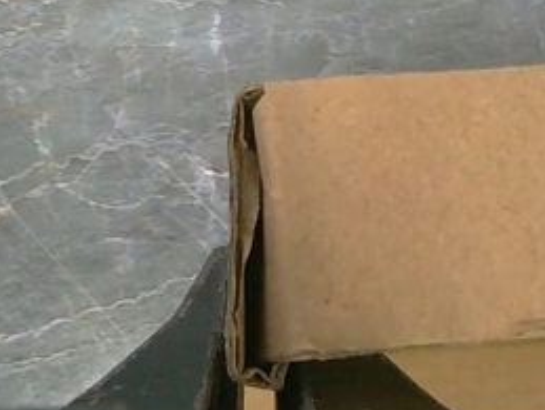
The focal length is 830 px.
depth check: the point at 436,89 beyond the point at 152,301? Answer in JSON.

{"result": false}

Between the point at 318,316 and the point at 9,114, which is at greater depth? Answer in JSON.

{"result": "point at 9,114"}

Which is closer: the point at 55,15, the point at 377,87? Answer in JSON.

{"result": "point at 377,87"}

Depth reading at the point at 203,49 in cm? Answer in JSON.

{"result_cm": 22.8}

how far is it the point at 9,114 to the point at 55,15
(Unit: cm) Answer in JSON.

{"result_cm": 3.1}

